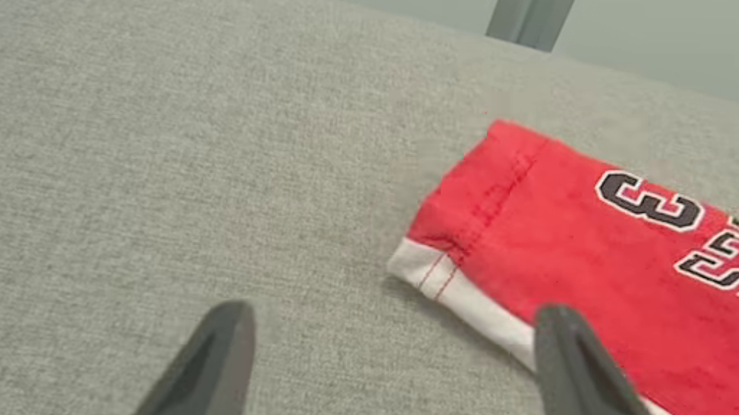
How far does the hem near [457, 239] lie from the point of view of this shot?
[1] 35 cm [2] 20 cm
2
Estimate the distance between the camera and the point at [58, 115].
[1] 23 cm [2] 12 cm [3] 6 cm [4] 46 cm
1
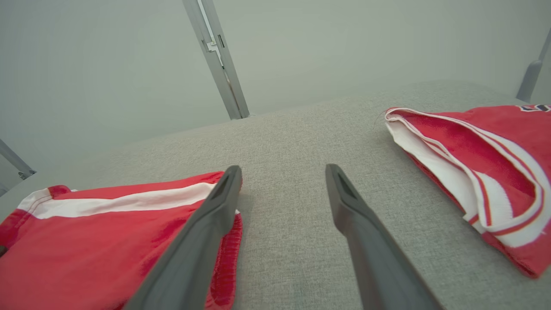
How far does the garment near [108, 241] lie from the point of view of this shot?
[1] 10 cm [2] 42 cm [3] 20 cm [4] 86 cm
3
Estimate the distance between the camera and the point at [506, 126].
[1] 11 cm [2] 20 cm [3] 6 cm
2
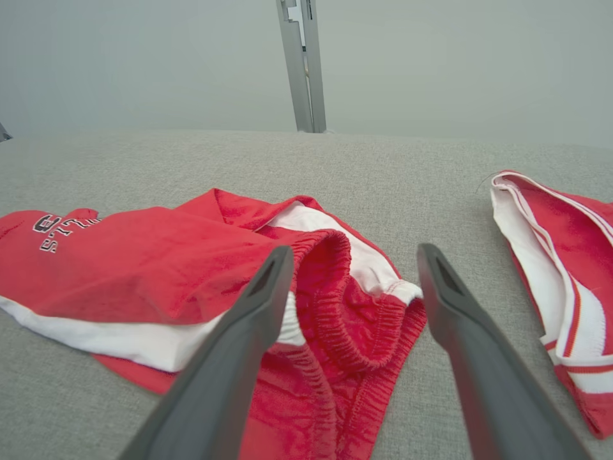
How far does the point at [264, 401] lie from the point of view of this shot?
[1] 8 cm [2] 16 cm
2
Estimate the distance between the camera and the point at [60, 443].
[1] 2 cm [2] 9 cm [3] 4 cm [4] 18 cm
4
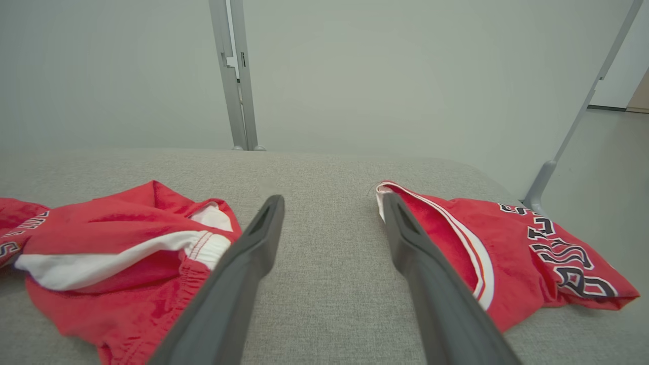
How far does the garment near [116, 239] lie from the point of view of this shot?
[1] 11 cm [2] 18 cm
2
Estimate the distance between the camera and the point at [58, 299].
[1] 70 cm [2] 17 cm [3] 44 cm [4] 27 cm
2
